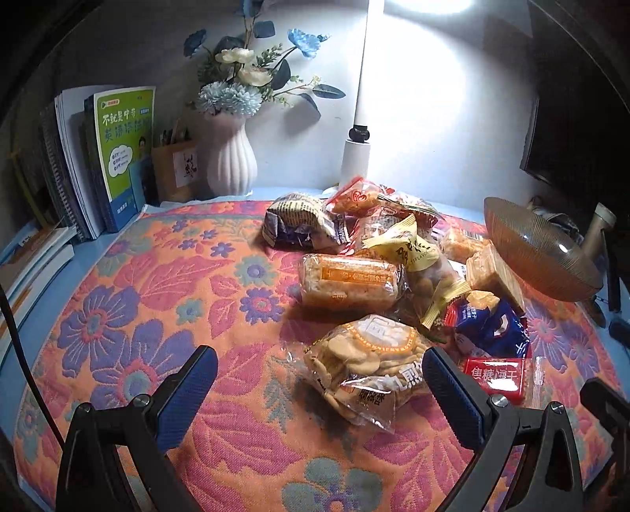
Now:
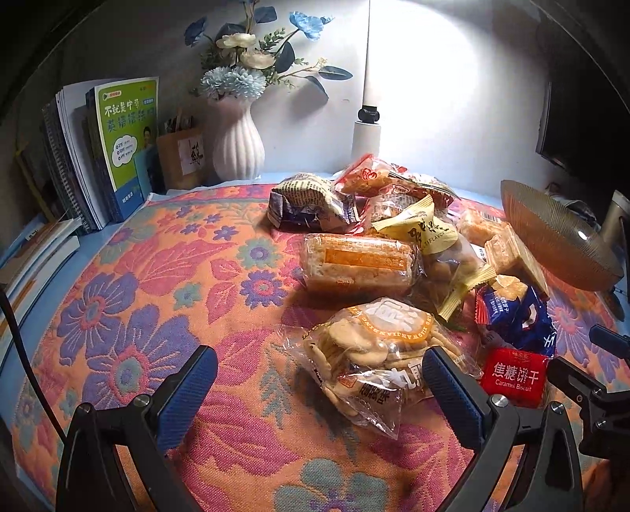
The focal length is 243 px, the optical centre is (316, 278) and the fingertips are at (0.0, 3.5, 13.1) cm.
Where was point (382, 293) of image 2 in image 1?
[371, 309]
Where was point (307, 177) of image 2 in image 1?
[301, 198]
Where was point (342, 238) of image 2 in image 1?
[336, 258]
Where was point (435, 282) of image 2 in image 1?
[418, 296]
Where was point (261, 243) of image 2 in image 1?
[257, 261]
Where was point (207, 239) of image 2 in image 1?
[205, 255]
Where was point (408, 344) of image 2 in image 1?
[397, 354]
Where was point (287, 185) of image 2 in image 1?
[282, 206]
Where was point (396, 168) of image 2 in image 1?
[384, 189]
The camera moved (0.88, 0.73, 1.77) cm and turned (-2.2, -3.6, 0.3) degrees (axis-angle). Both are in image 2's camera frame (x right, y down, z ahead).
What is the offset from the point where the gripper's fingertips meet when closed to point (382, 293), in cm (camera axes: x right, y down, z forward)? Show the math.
Same point in image 1: (371, 309)
Lens distortion: small
Without the rotation = (371, 309) rotated by (2.2, 3.6, -0.3) degrees = (387, 300)
Parallax in y = 300 - 293 = 7 px, too small to triangulate
Depth ≈ 16.1 cm
Right of the camera = (x - centre x) * depth / focal length = (382 - 316) * 16.1 / 243 = 4.4 cm
Down from the camera = (y - centre y) * depth / focal length = (293 - 278) * 16.1 / 243 = 1.0 cm
Offset = (right, down, depth) - fingertips = (4.4, 1.0, 16.1) - (0.0, 3.5, 13.1) = (4.4, -2.5, 3.0) cm
Between the fingers? no
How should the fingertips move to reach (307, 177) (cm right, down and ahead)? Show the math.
Same point in image 1: (301, 198)
Lens distortion: too large to triangulate
Depth ≈ 26.1 cm
Right of the camera ≈ -1.0 cm
Down from the camera ≈ -11.6 cm
Offset = (right, down, depth) - fingertips = (-1.0, -11.6, 26.1) - (0.0, 3.5, 13.1) = (-1.0, -15.1, 13.0) cm
Between the fingers? no
